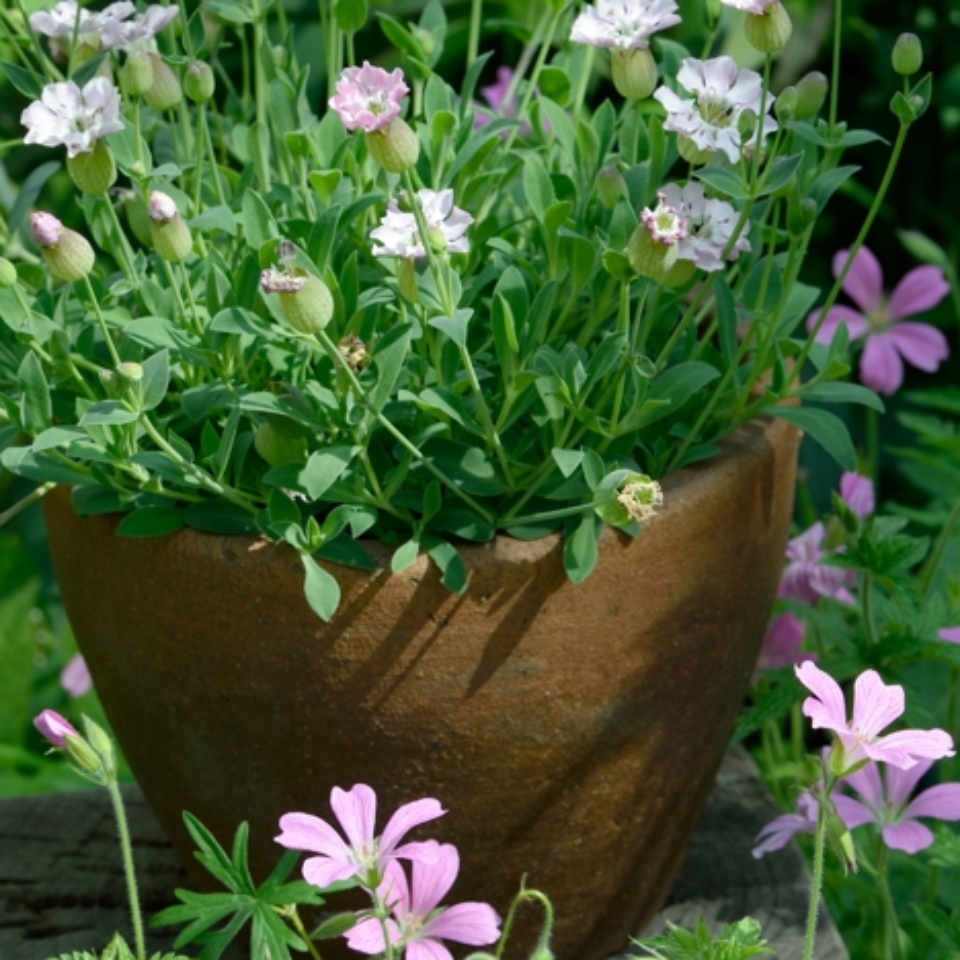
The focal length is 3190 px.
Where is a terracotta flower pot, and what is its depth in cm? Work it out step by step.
Position in the image: (454, 686)
Edges: (101, 692), (743, 686)
Span in pixels = √((743 - 101)² + (692 - 686)²) = 642 px
Actual span ≈ 14.1 cm
Distance = focal length × actual span / span in pixels = 3190 × 14.1 / 642 = 70.1 cm
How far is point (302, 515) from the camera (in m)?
0.69
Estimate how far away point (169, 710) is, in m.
0.70
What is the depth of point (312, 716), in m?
0.69
